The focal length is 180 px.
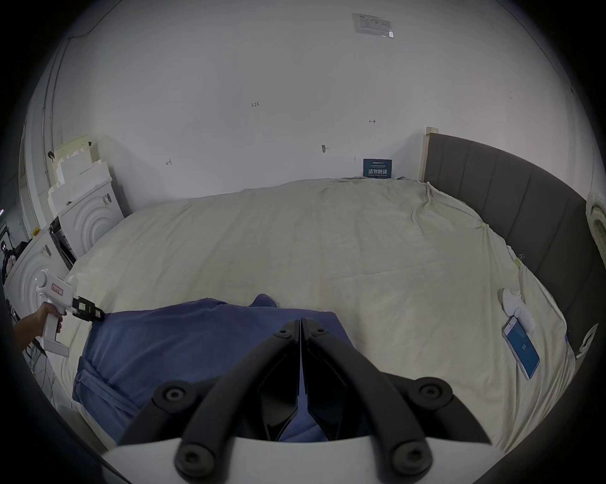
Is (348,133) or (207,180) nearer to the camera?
(348,133)

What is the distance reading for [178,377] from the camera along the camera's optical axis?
189 millimetres

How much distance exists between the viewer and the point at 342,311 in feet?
0.970

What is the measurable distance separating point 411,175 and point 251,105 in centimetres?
101.4

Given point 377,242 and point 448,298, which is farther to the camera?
point 377,242

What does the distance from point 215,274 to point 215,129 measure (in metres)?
0.867

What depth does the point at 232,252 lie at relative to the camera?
18.04 inches

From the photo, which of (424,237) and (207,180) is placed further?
(207,180)

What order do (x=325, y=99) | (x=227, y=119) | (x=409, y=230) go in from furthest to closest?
(x=227, y=119) > (x=325, y=99) > (x=409, y=230)

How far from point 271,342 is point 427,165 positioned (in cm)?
109.6

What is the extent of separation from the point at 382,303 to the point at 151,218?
3.735ft

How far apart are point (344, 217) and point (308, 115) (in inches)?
24.80

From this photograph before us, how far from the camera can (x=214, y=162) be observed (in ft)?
2.984

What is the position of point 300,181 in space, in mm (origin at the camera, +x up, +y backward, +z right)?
(331, -935, -14)

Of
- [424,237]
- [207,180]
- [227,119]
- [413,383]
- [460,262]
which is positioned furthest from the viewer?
[207,180]

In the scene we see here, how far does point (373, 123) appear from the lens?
78.5 cm

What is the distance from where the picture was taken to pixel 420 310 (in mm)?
270

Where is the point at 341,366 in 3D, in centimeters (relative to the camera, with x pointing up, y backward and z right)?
(-4.9, -5.8, 1.5)

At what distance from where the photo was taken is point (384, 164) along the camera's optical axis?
913 millimetres

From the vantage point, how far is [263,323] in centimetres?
26.2

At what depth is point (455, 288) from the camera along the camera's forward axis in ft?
0.938

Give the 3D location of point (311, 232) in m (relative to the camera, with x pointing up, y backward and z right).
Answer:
(0.029, -0.505, 0.021)

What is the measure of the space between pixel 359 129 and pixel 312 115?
0.256 meters
